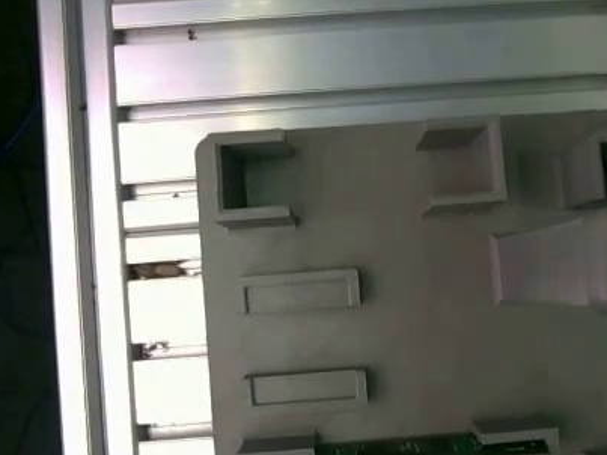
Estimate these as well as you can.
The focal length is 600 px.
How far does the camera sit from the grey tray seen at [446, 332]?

28.4 cm

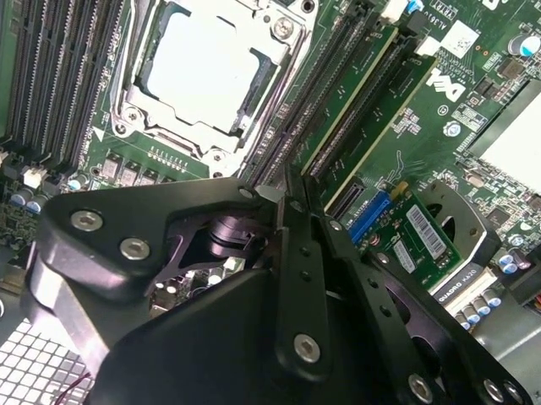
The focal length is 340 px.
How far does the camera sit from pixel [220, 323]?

7.0 cm

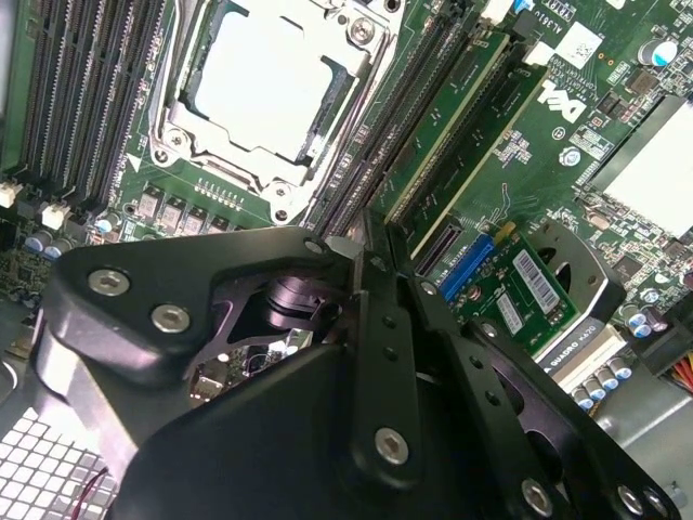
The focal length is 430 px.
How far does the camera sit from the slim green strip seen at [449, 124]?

15.2 cm

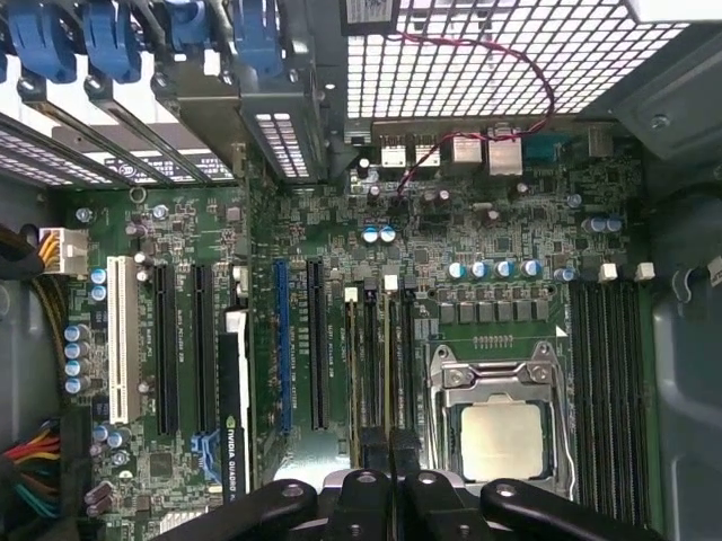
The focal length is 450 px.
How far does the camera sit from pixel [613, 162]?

25.2 cm

